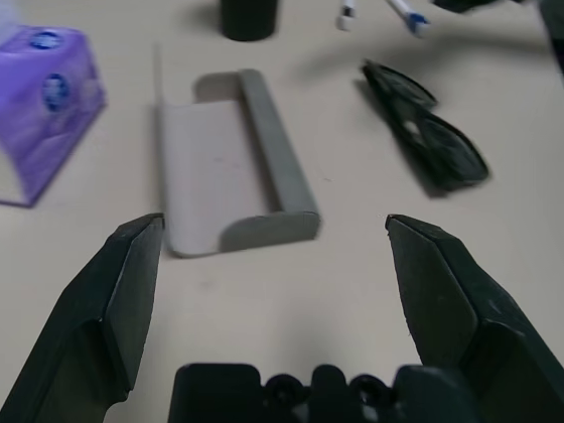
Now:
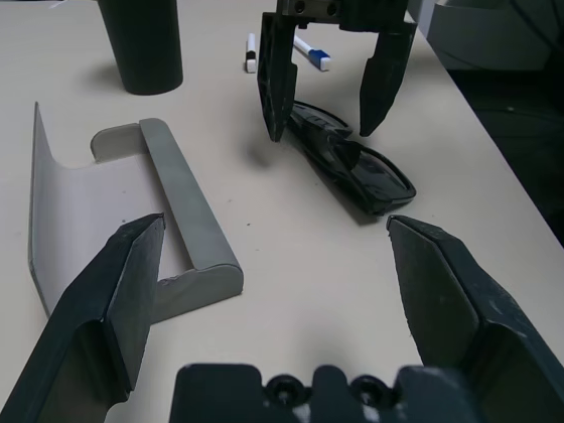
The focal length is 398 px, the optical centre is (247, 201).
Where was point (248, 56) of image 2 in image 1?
[343, 12]
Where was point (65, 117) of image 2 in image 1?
[167, 55]
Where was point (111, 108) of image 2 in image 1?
[208, 51]
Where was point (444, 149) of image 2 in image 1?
[531, 135]
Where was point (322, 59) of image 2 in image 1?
[418, 24]
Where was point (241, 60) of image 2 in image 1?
[334, 15]
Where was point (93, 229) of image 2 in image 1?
[192, 163]
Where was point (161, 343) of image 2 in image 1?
[247, 267]
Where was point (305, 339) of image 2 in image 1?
[368, 285]
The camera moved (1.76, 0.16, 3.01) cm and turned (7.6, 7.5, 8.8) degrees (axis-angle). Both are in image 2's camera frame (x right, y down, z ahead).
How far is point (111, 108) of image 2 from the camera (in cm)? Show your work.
Same point in image 1: (208, 51)
Lens distortion: small
Corrected for the turn = (208, 51) rotated by (-7.6, -7.5, -8.8) degrees = (139, 117)
Shift in x = 139 - 111 = 28 px
Pixels from centre = 139 - 247 = -108 px
Depth = (focal length * move right - pixels from centre * move ahead) / shift = (398 * 1.76 - (-108) * 3.01) / 28 = (700.48 - (-325.08)) / 28 = 1025.56 / 28 = 36.6 cm
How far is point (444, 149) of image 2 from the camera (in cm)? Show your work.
Same point in image 1: (531, 135)
Lens distortion: small
Corrected for the turn = (531, 135) rotated by (-7.6, -7.5, -8.8) degrees = (447, 156)
Shift in y = 156 - 149 = 7 px, too small to triangulate
Depth ≈ 27.7 cm
